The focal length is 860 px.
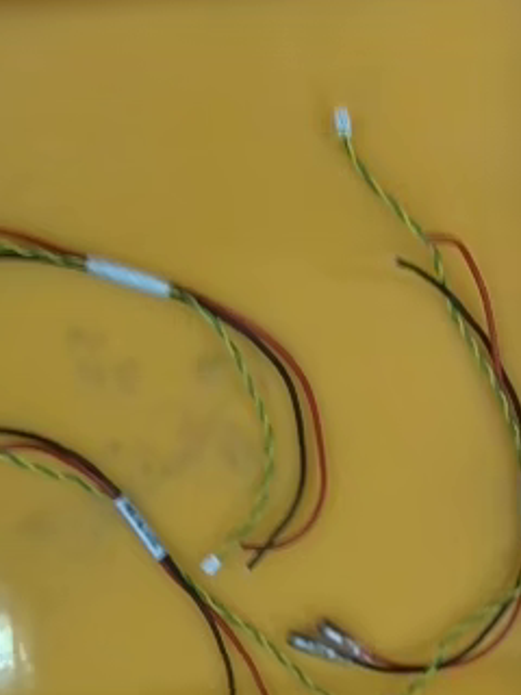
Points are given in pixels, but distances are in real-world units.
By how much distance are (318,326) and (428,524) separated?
0.246 feet

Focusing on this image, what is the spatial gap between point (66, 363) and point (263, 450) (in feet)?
0.207

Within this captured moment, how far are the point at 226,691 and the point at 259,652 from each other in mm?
19

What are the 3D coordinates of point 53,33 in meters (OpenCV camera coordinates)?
(-0.052, -0.079, 0.220)

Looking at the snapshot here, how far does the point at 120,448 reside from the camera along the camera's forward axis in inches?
10.06

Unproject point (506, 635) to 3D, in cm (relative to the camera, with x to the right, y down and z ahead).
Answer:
(8.3, 9.7, 28.1)

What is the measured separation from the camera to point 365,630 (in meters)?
0.279

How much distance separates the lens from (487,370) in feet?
0.827

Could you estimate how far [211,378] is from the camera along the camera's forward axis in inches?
9.83

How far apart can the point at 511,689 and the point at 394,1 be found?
0.224 meters

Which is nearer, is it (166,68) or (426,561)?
(166,68)

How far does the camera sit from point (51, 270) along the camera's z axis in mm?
238

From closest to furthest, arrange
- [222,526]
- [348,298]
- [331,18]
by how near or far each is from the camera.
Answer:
[331,18] → [348,298] → [222,526]

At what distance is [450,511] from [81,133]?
0.512ft

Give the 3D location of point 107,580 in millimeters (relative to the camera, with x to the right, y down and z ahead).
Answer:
(-48, 74, 269)

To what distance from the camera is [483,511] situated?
267mm

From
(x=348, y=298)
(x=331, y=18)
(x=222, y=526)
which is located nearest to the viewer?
(x=331, y=18)

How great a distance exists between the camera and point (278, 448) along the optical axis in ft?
0.844

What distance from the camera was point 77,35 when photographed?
22.0cm

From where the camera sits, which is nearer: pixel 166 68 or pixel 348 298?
pixel 166 68

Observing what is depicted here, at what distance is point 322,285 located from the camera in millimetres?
242

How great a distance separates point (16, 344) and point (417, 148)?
0.124 meters

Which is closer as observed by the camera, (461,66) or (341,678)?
(461,66)
